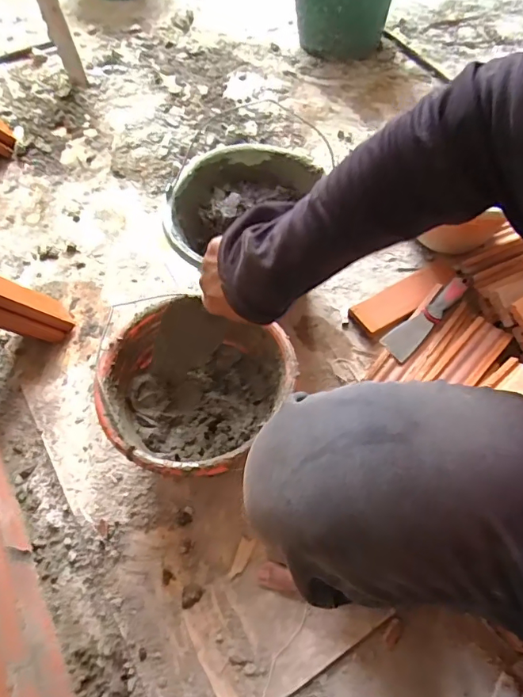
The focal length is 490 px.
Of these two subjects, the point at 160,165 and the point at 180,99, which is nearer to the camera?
the point at 160,165

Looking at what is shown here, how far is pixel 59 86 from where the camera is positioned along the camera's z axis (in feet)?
3.955

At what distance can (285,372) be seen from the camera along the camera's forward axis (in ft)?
2.004

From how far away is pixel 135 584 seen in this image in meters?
0.630

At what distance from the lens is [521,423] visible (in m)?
0.311

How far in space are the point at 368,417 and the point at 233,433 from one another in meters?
0.401

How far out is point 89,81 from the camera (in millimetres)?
1228

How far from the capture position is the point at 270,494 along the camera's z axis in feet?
0.882

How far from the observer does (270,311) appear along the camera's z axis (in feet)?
1.573

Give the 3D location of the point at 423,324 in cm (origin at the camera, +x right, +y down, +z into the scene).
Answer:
(26.5, -3.9, 78.9)

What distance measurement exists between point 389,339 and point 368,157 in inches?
17.21

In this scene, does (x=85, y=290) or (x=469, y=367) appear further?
(x=85, y=290)

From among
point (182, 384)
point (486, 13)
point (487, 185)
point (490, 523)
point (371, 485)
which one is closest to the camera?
point (371, 485)

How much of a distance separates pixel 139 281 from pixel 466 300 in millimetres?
569

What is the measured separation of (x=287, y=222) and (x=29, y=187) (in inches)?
31.76

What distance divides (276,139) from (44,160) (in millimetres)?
499

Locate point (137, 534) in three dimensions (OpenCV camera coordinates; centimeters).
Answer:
(-16.4, 24.9, 66.0)

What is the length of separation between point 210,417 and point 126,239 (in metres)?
0.453

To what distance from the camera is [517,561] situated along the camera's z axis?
29.4 centimetres

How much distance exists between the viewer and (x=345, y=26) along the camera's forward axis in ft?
3.870

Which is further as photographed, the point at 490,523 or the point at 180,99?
the point at 180,99

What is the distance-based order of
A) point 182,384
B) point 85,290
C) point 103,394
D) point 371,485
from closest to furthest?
point 371,485
point 103,394
point 182,384
point 85,290

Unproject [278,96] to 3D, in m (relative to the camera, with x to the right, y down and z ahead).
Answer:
(0.044, -0.610, 1.198)
